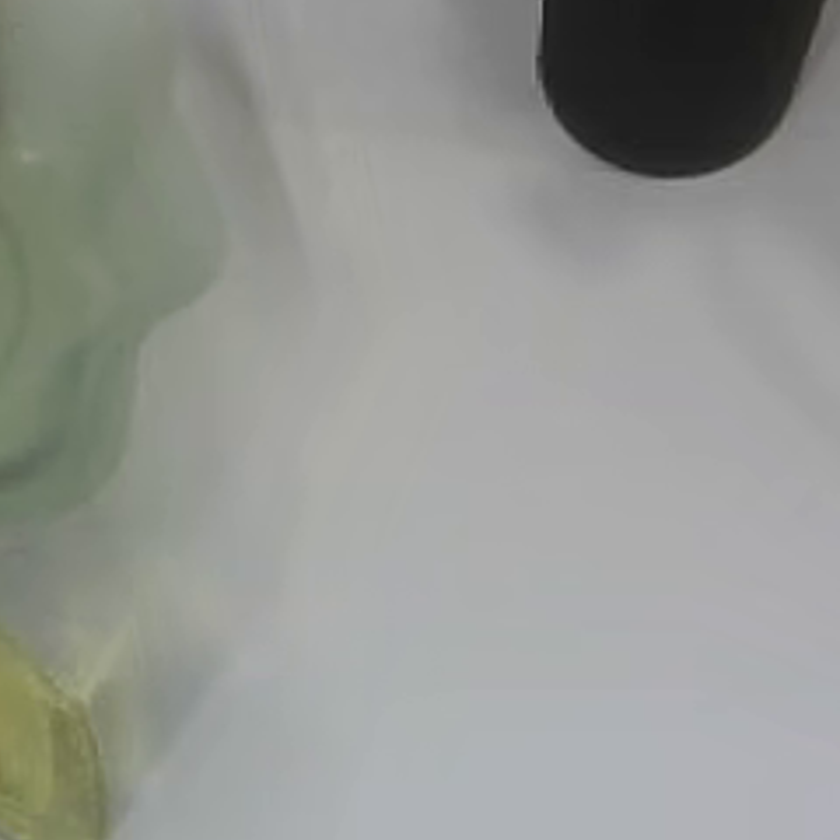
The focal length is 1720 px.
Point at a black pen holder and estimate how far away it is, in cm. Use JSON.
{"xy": [673, 47], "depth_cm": 45.3}
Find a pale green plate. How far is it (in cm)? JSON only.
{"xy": [15, 327], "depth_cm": 50.5}
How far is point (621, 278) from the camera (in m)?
0.513
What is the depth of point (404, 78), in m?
0.529
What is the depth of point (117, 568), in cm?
49.1
